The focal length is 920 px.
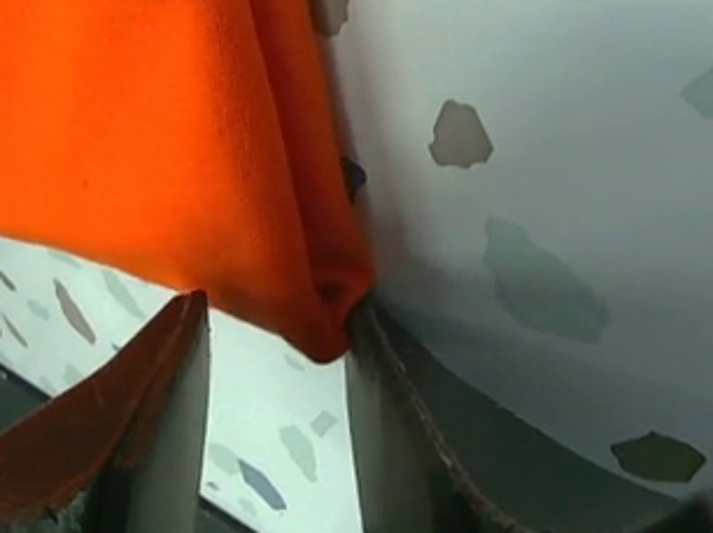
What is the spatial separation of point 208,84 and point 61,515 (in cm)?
6.6

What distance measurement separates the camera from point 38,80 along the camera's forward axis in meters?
0.139

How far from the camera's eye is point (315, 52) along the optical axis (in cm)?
11.8

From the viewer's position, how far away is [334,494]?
7.81 inches

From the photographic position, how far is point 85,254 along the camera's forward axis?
169 millimetres

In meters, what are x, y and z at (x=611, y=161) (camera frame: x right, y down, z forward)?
(0.028, -0.012, 0.103)

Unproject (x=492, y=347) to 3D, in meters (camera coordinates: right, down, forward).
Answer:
(0.019, 0.012, 0.135)

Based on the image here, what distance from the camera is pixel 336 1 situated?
0.114 metres

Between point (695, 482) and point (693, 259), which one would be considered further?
point (695, 482)

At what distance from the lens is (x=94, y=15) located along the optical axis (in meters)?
0.120

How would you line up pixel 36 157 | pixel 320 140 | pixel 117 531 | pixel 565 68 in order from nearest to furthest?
pixel 117 531 < pixel 565 68 < pixel 320 140 < pixel 36 157

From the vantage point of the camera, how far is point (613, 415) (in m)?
0.127

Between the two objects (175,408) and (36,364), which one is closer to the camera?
(175,408)

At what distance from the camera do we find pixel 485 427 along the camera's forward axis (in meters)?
0.093

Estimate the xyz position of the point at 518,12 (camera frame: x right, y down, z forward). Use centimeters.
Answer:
(1.7, -2.7, 9.8)

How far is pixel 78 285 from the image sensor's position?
22.6 cm

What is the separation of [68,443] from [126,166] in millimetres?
62

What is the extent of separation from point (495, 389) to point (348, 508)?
0.229 feet

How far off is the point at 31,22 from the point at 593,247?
0.087 m

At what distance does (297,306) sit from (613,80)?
0.189ft

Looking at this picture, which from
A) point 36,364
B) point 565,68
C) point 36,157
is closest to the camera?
point 565,68

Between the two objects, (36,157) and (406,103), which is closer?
(406,103)

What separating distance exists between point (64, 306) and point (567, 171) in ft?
0.555
